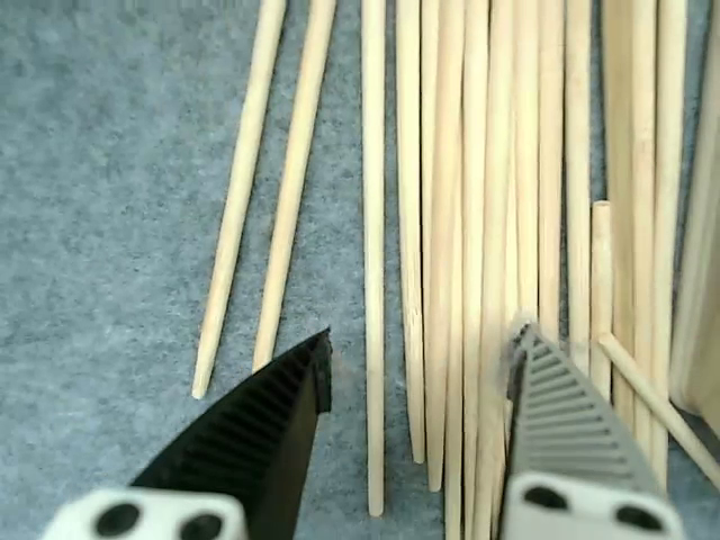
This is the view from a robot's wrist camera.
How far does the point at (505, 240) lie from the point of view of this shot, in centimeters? 13.9 cm
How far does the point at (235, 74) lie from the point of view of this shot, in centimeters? 12.2 cm
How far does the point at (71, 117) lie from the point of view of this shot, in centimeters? 12.7 cm
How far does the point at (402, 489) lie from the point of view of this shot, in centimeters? 18.3 cm
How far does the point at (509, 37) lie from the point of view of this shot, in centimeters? 11.6 cm
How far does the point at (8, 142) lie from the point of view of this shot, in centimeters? 13.0 cm
